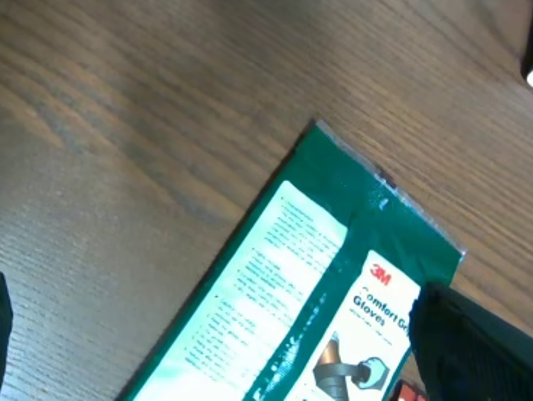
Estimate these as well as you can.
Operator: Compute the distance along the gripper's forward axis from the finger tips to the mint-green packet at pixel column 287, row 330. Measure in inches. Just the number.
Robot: 4.8
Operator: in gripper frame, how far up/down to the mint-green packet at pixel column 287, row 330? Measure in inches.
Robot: 5.6 down
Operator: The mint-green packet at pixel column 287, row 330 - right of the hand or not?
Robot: yes
